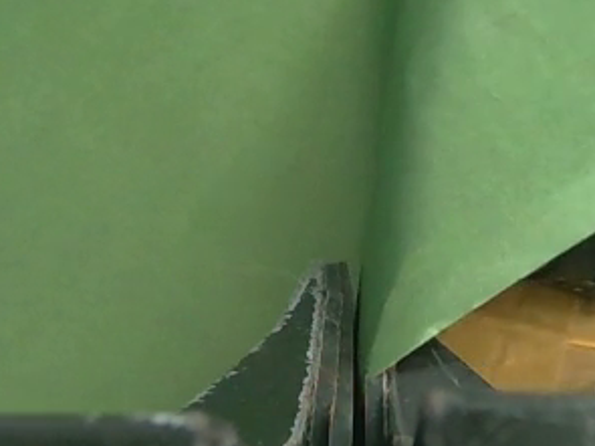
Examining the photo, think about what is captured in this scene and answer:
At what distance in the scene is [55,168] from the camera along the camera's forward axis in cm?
17.5

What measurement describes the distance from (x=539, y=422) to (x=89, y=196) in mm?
151

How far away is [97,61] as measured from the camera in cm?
18.0

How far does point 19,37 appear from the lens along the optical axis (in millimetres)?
183

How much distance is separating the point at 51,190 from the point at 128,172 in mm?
16

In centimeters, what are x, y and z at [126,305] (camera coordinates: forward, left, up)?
(16.9, 3.5, -1.7)

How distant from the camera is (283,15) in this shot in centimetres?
17.6

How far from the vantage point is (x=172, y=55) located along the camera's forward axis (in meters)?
0.18

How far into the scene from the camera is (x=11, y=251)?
0.565 feet

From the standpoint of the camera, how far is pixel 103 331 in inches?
6.65

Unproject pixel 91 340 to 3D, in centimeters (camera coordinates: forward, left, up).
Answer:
(16.9, 4.2, -2.4)

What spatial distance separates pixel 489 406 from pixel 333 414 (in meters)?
0.05

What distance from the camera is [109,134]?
176 mm

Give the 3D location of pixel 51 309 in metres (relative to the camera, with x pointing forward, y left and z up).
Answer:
(0.170, 0.050, -0.018)

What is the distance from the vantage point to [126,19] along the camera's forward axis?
0.18 m
